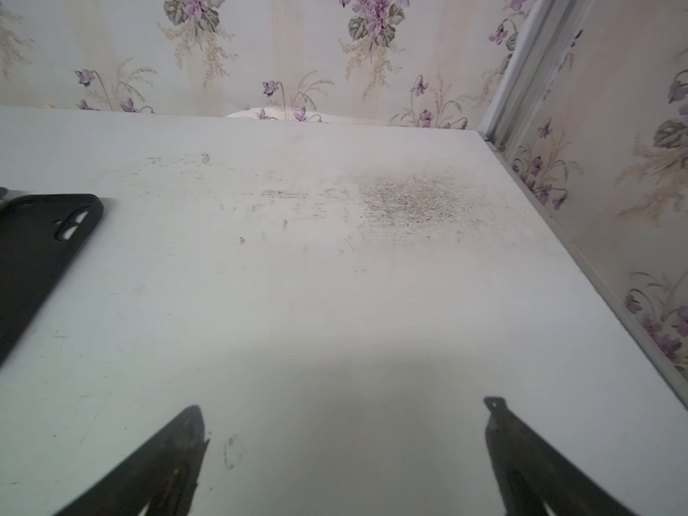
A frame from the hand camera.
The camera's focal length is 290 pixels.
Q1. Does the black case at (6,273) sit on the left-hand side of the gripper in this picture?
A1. yes

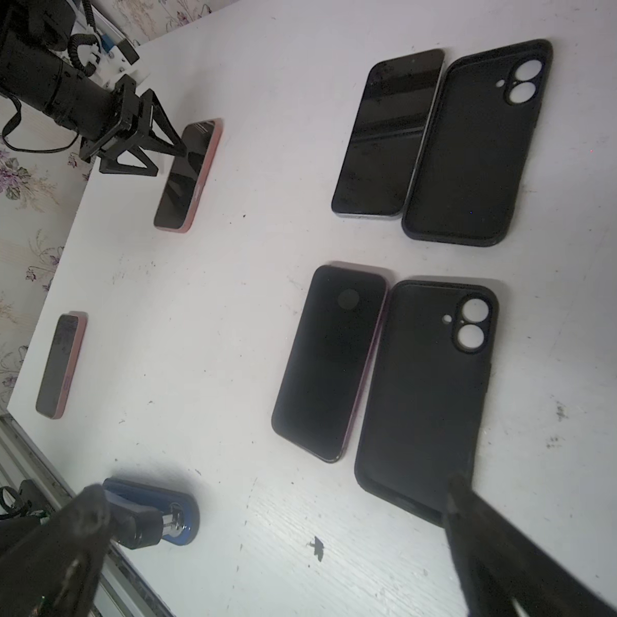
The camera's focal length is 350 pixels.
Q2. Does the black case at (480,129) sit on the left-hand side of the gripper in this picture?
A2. no

